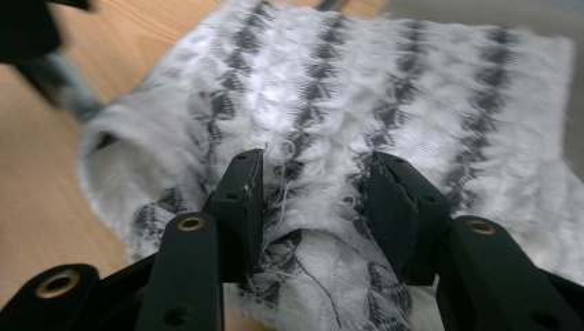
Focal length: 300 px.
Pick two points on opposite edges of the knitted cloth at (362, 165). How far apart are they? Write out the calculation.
Actual size ≈ 15.1 cm
Edge pixels: (79, 165), (568, 165)
Apparent size = 568 - 79 = 489 px
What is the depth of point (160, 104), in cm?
10.4
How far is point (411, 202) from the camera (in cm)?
7.0
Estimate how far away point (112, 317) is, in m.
0.055
